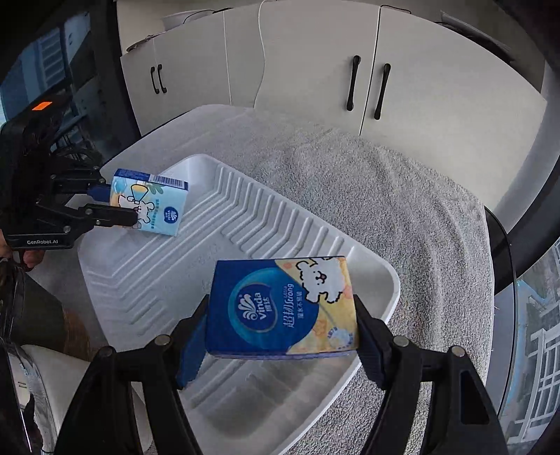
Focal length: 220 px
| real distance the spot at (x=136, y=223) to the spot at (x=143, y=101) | 989 mm |
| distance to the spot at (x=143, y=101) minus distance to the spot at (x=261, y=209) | 487 mm |
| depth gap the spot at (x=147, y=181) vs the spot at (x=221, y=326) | 61 mm |
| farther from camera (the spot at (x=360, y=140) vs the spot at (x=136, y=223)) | the spot at (x=360, y=140) |
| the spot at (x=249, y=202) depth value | 219 mm |
